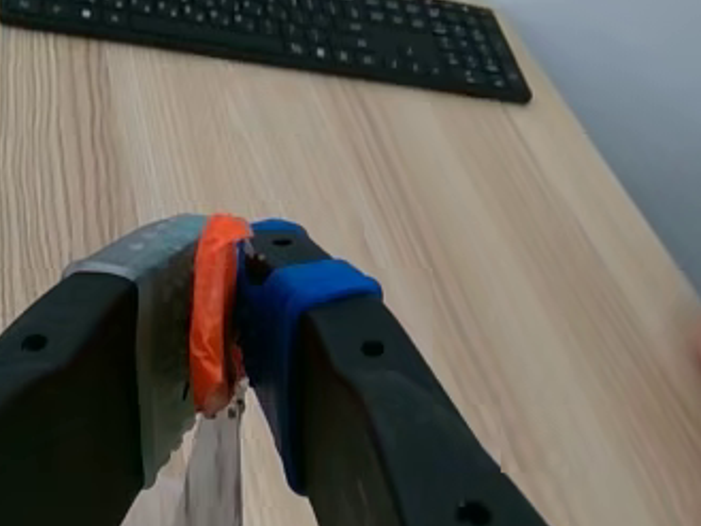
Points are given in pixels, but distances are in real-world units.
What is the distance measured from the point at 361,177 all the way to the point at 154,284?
0.446m

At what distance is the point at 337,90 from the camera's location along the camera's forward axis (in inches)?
23.78

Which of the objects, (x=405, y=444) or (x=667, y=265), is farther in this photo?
(x=667, y=265)

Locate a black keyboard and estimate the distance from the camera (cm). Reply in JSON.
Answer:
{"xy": [254, 1], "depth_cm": 61.5}

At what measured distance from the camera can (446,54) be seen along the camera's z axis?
0.672 meters

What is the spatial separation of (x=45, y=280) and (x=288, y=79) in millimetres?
257

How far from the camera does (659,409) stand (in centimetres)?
50.9

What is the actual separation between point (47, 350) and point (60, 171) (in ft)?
1.291

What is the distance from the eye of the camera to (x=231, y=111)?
544 millimetres

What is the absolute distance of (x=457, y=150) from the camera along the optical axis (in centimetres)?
61.1

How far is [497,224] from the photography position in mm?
570

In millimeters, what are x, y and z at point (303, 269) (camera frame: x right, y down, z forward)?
(-6, 1, 108)

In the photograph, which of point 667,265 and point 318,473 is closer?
point 318,473

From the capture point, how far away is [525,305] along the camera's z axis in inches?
20.71

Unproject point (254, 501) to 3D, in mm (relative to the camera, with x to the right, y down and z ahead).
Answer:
(-43, 106, 372)

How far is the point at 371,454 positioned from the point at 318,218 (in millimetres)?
434

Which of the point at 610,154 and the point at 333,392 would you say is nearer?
the point at 333,392

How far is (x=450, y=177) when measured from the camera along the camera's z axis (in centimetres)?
58.7
